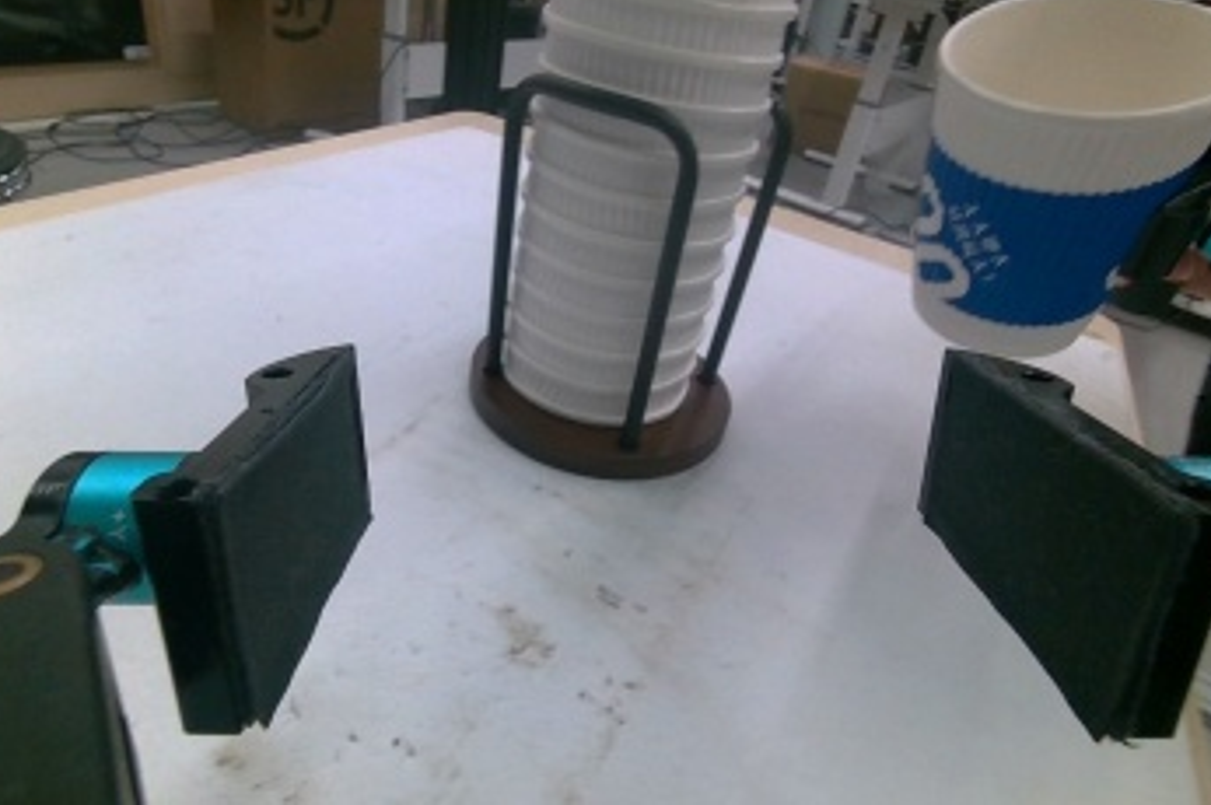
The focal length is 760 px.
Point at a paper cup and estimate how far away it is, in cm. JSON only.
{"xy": [1093, 78], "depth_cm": 21.8}
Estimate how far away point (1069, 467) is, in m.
0.079
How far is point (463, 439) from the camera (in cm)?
28.0
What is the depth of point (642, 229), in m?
0.242
